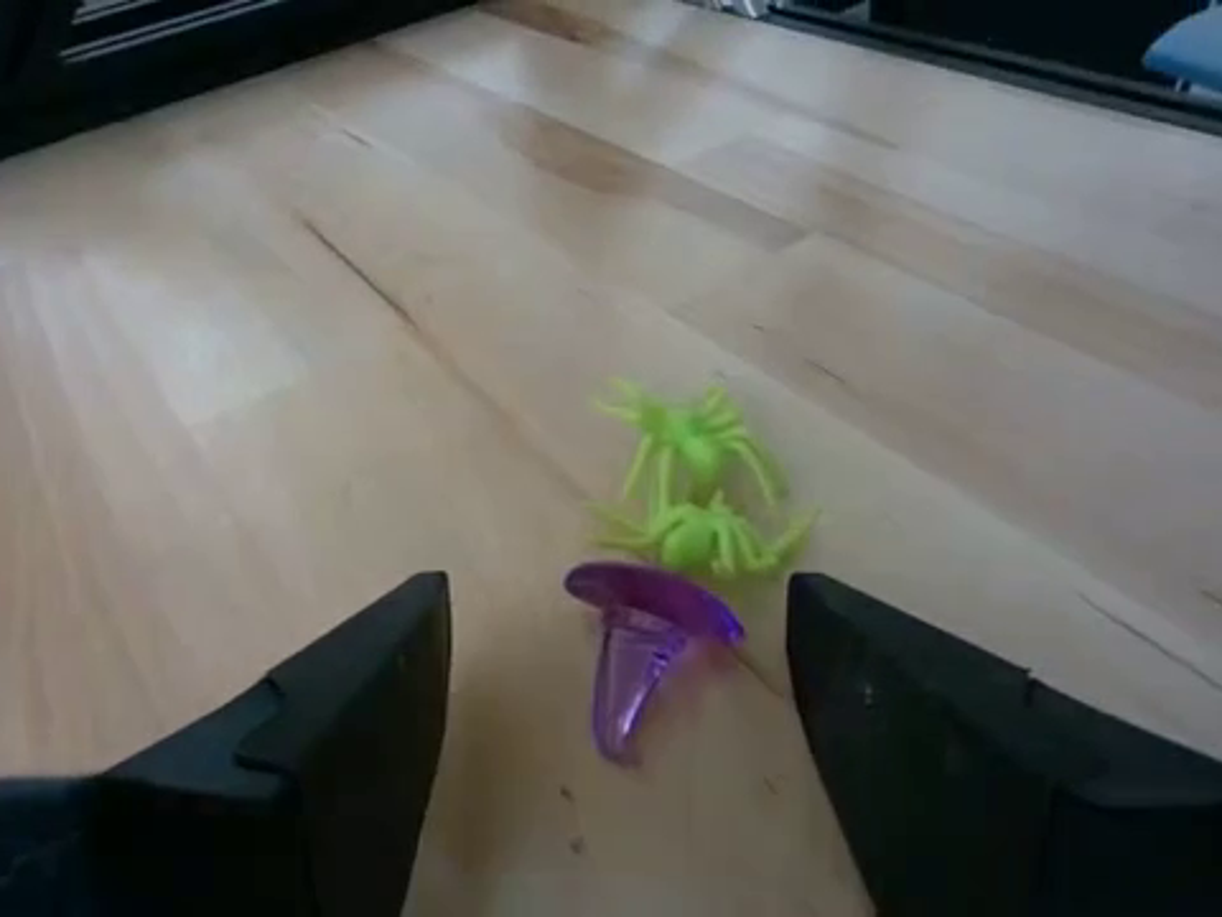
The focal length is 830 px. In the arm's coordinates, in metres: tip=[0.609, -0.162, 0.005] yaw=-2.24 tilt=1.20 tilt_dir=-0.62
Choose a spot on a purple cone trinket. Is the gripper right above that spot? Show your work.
Purple cone trinket: at (645, 648)
Going straight down, the gripper lands at: (623, 610)
Offset right in the picture ≈ 0.002 m
Offset up in the picture ≈ -0.005 m
Picture right, in the arm's axes = (cos(yaw), sin(yaw)) = (cos(-2.24), sin(-2.24)) = (-0.620, -0.784)
Picture up, in the arm's axes = (-sin(yaw), cos(yaw)) = (0.784, -0.620)
Move = offset right · picture right + offset up · picture up = 0.002 · (-0.620, -0.784) + (-0.005) · (0.784, -0.620) = (-0.005, 0.002) m
Target = tip + move = (0.609, -0.162) + (-0.005, 0.002) = (0.604, -0.160) m
Distance to move = √((-0.005)² + 0.002²) = 0.005 m
Lined up (within 0.02 m)? 0.005 < 0.02, so yes
